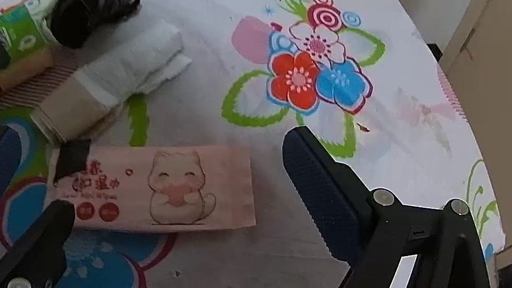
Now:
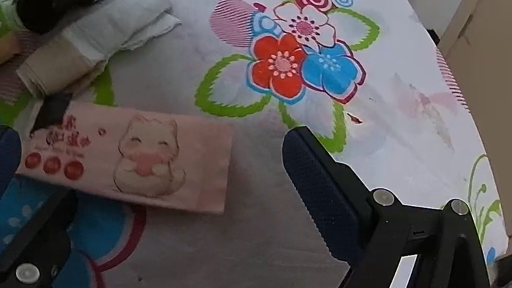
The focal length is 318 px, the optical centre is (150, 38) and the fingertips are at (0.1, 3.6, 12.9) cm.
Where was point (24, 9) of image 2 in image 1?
[58, 25]
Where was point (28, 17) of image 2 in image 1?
[61, 33]
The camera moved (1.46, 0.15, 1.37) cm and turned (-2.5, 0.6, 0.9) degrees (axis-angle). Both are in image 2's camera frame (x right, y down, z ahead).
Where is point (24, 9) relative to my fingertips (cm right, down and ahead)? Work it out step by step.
Match in image 1: (58, 25)
Lens distortion: too large to triangulate
Depth by eye ≈ 16.5 cm
Right of the camera ≈ -7.0 cm
Down from the camera ≈ -1.6 cm
Offset = (right, down, depth) − fingertips = (-7.0, -1.6, 16.5) − (0.1, 3.6, 12.9) = (-7.1, -5.2, 3.6) cm
Would closing now pinch that exact spot? no
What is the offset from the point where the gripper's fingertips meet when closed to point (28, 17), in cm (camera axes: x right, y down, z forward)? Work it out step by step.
Match in image 1: (61, 33)
Lens distortion: too large to triangulate
Depth by eye ≈ 16.7 cm
Right of the camera ≈ -6.8 cm
Down from the camera ≈ -1.2 cm
Offset = (right, down, depth) − fingertips = (-6.8, -1.2, 16.7) − (0.1, 3.6, 12.9) = (-6.9, -4.8, 3.8) cm
Would closing now pinch that exact spot? no
